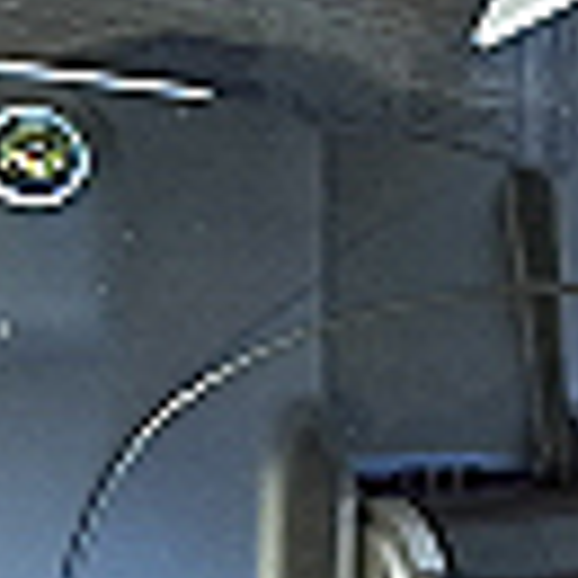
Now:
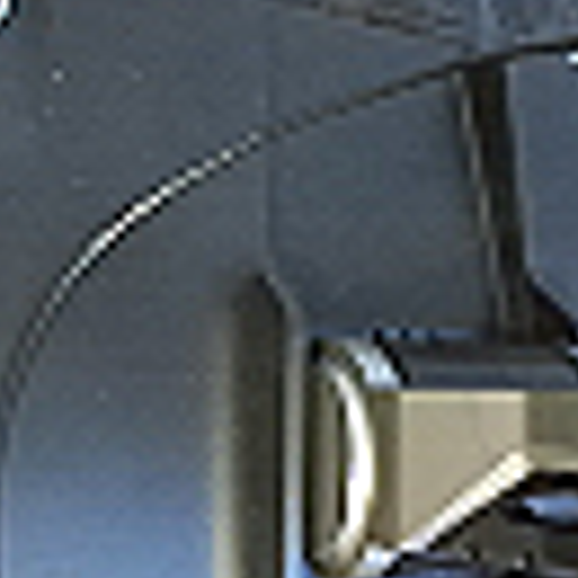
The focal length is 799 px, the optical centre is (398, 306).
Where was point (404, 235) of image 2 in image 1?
[449, 364]
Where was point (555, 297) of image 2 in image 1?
out of view
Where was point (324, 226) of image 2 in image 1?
[373, 361]
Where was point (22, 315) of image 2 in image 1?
[86, 491]
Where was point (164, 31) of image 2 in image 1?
[228, 182]
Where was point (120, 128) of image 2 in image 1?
[184, 286]
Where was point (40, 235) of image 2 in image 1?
[108, 400]
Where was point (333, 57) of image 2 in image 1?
[387, 183]
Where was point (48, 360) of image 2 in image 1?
[114, 524]
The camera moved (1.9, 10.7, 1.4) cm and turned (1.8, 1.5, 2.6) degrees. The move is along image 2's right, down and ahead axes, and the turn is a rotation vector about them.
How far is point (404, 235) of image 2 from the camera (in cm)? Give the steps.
Same point in image 1: (449, 364)
Lens distortion: small
Corrected for the turn = (449, 364) rotated by (-1.8, -1.5, -2.6) degrees = (431, 387)
Parallax in y = 387 - 235 = 152 px
Pixels from centre = 387 - 306 = 81 px
Depth = (focal length * move down - pixels from centre * move ahead) / parallax = (799 * 10.7 - 81 * 1.4) / 152 = (8549.3 - 113.4) / 152 = 8435.9 / 152 = 55.5 cm
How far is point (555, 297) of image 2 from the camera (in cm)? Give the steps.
Same point in image 1: out of view, so can't triangulate
Depth by eye ≈ 56.8 cm
